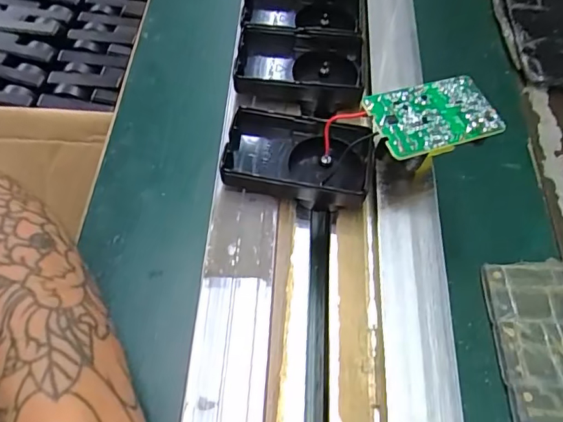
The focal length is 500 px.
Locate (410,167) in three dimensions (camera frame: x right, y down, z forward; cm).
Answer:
(6.3, -2.1, 24.1)

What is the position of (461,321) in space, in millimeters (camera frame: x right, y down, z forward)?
(101, 62, 280)

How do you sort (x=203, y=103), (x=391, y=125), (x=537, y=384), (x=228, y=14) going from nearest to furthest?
(x=391, y=125)
(x=537, y=384)
(x=203, y=103)
(x=228, y=14)

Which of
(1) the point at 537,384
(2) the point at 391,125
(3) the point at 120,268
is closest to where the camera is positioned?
(2) the point at 391,125

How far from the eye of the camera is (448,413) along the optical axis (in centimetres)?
18.9

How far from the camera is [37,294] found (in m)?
0.20

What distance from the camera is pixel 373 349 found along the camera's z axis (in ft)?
0.71

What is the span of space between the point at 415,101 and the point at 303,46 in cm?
8.4

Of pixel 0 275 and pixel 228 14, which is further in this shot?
pixel 228 14

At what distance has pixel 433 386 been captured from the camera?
19.4 centimetres

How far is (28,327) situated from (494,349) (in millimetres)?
229

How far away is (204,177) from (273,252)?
110 millimetres

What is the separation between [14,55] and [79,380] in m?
0.37

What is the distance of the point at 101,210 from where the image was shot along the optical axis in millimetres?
304

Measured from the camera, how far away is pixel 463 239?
0.31m

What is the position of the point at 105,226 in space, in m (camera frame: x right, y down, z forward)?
(-0.106, 0.010, 0.300)

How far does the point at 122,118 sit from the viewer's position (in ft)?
1.14

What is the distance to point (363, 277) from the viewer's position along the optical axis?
0.23 m

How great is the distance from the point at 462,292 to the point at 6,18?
464 millimetres

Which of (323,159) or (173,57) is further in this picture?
(173,57)

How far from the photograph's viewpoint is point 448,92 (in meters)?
0.24

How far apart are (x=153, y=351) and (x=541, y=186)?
26.7 cm

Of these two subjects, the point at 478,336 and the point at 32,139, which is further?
the point at 32,139
